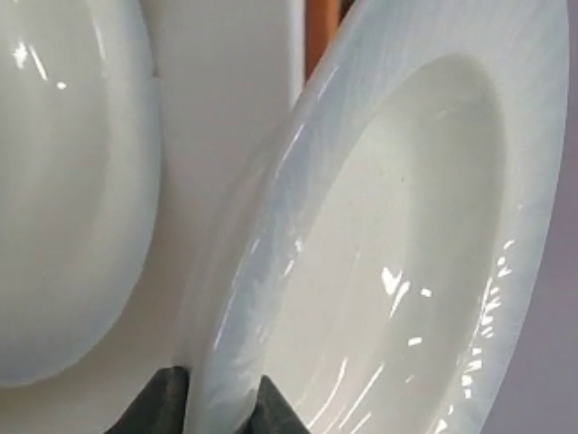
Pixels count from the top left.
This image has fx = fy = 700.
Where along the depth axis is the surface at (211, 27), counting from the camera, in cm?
32.3 centimeters
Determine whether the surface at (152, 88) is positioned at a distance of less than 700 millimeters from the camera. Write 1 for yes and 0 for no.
1
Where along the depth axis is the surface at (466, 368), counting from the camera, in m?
0.223 meters
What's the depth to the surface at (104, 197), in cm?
29.6 centimeters
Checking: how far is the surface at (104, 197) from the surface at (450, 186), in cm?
15.4 centimeters
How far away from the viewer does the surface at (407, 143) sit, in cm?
18.5 centimeters
